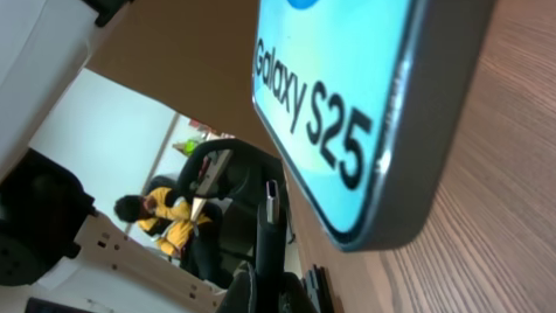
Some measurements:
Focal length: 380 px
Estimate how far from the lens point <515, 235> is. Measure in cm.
About 33.2 cm.
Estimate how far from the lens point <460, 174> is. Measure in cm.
About 41.4 cm.
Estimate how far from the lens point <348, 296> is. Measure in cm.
About 51.2 cm.
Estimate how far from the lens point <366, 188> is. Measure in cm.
About 4.1 cm.
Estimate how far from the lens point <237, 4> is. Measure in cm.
About 72.3 cm.
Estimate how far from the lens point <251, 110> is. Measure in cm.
About 83.5 cm.
